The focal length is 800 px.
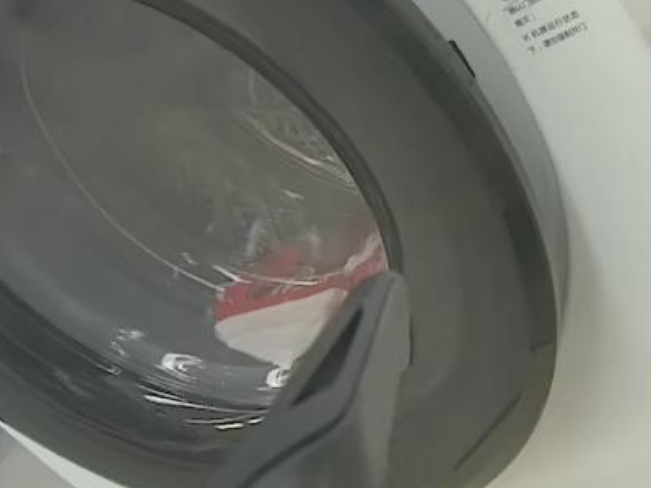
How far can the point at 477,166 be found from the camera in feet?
1.06

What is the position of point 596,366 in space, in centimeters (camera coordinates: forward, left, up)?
(42.8, -14.7, -7.0)

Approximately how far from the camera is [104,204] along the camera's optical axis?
56.4cm

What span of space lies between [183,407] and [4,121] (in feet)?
0.69

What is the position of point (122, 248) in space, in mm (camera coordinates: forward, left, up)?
(594, 133, -1)

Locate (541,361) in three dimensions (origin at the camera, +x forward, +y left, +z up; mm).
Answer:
(374, -100, -57)

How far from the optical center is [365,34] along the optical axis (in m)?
0.30

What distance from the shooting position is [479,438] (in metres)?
0.43

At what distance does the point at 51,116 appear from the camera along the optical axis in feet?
1.62

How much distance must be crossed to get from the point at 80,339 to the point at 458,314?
0.30 metres

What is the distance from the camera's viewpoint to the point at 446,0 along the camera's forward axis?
0.32 m

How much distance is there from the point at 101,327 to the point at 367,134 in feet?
1.02

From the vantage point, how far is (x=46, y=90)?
1.552 ft

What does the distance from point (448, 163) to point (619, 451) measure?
24.3 centimetres

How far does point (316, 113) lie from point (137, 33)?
129 millimetres

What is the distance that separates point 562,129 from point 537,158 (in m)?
0.02

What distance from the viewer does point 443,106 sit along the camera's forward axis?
31.0cm

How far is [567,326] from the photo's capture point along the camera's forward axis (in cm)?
41.7
